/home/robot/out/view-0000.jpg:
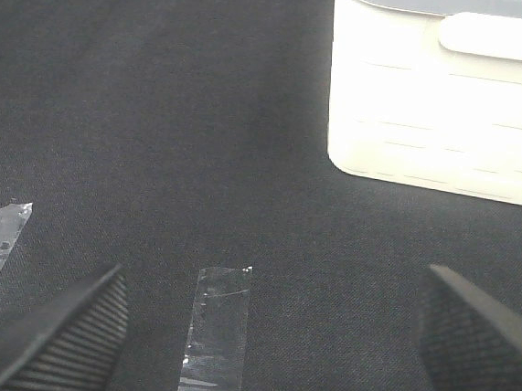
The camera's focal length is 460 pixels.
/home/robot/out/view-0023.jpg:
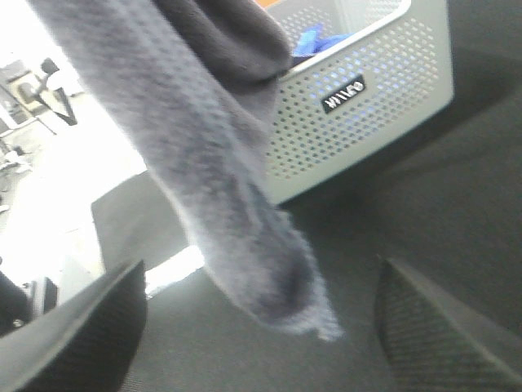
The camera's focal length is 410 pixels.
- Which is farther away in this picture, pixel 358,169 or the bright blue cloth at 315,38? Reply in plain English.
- Of pixel 358,169 and the bright blue cloth at 315,38, the more distant from the viewpoint is the bright blue cloth at 315,38.
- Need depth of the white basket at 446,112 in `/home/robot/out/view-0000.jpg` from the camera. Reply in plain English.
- In camera coordinates, the white basket at 446,112 in `/home/robot/out/view-0000.jpg` has a depth of 35.6 cm.
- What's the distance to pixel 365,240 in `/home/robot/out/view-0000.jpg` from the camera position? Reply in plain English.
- The range from the camera to pixel 365,240 in `/home/robot/out/view-0000.jpg` is 40.7 cm.
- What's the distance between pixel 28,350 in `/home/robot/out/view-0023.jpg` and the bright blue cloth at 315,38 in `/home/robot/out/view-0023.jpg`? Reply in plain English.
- Pixel 28,350 in `/home/robot/out/view-0023.jpg` and the bright blue cloth at 315,38 in `/home/robot/out/view-0023.jpg` sit about 65.1 cm from each other.
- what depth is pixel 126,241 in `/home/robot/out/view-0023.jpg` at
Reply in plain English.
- The camera is separated from pixel 126,241 in `/home/robot/out/view-0023.jpg` by 56.4 cm.
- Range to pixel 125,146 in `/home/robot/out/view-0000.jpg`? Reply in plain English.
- The z-distance from the camera to pixel 125,146 in `/home/robot/out/view-0000.jpg` is 47.7 cm.
